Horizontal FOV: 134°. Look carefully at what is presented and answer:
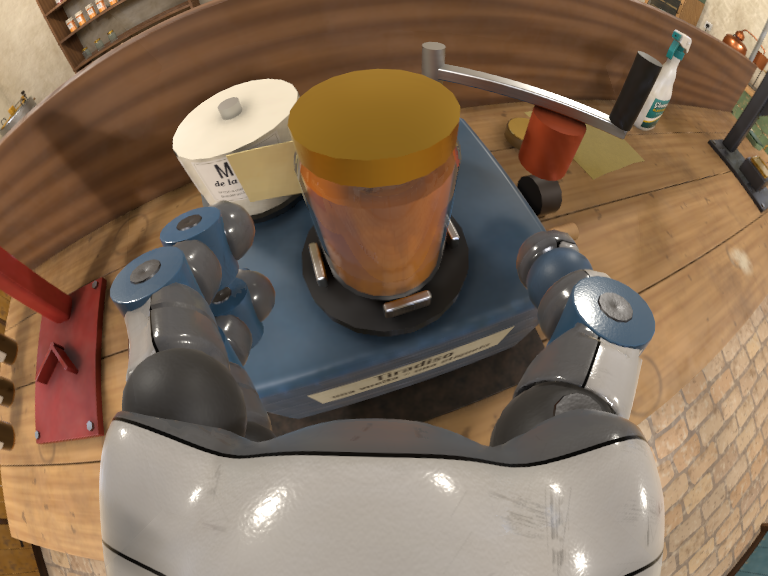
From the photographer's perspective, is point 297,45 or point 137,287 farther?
point 297,45

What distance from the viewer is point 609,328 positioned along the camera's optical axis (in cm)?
6.6

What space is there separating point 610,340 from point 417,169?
81 millimetres

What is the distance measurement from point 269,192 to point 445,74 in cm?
14.6

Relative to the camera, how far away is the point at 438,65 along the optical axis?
187 millimetres

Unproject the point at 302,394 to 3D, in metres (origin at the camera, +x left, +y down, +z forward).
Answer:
(0.055, 0.072, 0.211)

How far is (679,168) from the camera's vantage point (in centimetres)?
48.8

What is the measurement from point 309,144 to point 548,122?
6.38 inches

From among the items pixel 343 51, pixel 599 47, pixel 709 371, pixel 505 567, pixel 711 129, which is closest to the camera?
pixel 505 567

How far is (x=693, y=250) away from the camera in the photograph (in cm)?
39.6

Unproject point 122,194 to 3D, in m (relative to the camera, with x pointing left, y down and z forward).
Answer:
(0.474, -0.170, 0.446)

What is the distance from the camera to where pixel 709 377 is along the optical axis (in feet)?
3.481

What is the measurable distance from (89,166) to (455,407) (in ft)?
2.151

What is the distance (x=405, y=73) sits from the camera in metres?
0.126

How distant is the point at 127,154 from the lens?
0.389m

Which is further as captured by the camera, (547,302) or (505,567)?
(547,302)

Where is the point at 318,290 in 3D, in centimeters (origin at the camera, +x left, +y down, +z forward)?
(4.0, 0.2, 20.0)

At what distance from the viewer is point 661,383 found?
1.020ft

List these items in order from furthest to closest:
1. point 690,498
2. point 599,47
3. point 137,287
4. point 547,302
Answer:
point 690,498, point 599,47, point 547,302, point 137,287

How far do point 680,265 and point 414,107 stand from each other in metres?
0.550

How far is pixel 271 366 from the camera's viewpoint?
0.191 meters

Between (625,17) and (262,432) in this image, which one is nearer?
(262,432)

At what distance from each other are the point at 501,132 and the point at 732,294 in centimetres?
53.8
